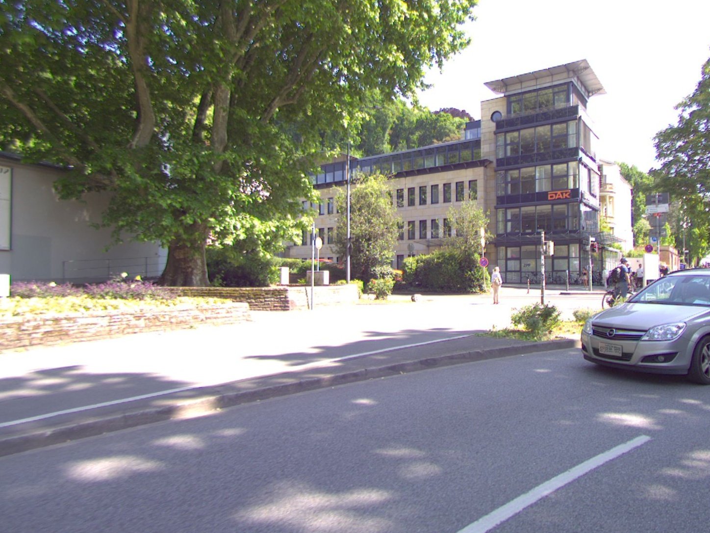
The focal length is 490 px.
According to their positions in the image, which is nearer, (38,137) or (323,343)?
(323,343)

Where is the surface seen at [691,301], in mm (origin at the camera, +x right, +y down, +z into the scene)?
(4732, 475, 6477)

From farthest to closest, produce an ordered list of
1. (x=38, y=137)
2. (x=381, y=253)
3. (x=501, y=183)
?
1. (x=501, y=183)
2. (x=381, y=253)
3. (x=38, y=137)

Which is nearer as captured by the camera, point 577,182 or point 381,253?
point 381,253

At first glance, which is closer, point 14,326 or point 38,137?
point 14,326

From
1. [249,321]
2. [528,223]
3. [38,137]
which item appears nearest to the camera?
[249,321]

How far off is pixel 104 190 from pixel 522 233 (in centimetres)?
3167

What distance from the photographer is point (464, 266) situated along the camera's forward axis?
3185cm

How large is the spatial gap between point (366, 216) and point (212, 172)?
60.2 ft

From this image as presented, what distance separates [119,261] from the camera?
24.2 m

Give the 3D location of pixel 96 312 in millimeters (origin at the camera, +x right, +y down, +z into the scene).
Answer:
(-5102, 881, 10131)

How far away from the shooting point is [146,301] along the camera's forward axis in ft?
37.2

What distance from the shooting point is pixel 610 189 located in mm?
62050

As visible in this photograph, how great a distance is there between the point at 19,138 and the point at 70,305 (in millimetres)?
14061

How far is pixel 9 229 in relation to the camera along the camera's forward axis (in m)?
20.0

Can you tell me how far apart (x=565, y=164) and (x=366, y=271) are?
62.9 feet

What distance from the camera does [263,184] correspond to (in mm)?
21570

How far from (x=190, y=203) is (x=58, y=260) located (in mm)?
7292

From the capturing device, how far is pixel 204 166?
1915 centimetres

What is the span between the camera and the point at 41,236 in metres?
21.1

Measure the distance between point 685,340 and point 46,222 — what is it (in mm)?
23123

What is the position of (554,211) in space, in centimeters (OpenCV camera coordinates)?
(1848, -487, 4348)

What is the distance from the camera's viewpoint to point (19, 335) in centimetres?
911
